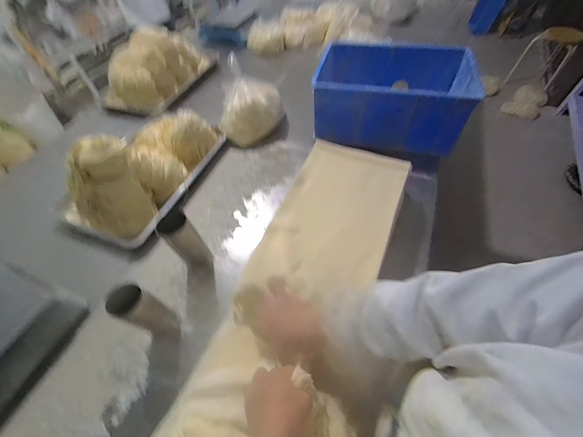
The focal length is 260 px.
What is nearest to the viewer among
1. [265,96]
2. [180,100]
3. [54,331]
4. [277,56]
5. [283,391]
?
[283,391]

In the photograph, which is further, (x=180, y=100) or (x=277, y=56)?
(x=277, y=56)

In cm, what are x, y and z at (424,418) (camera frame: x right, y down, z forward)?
(14.0, 21.1, 27.4)

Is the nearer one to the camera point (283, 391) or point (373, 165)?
point (283, 391)

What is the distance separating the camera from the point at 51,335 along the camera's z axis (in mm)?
630

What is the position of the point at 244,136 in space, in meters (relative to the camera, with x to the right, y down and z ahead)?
(-0.180, -0.315, 1.001)

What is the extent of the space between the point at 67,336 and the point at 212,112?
1021 mm

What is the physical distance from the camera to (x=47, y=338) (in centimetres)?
62.5

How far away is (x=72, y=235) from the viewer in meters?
0.797

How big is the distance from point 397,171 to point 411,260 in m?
0.254

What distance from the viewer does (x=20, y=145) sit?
1.953 metres

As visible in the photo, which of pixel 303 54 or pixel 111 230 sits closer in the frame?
pixel 111 230

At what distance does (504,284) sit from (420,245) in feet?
1.623

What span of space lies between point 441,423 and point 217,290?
1.903ft

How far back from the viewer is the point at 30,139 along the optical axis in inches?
78.17

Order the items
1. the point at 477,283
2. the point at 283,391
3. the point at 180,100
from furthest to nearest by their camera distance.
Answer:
1. the point at 180,100
2. the point at 283,391
3. the point at 477,283

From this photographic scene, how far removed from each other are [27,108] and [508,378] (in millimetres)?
2857

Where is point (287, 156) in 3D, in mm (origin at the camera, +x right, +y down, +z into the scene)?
(-15, -238, 994)

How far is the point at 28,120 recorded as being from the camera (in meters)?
1.912

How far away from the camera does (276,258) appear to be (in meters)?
0.590

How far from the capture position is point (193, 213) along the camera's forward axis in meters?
0.834

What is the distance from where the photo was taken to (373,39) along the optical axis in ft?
4.159

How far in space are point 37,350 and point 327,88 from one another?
3.478ft
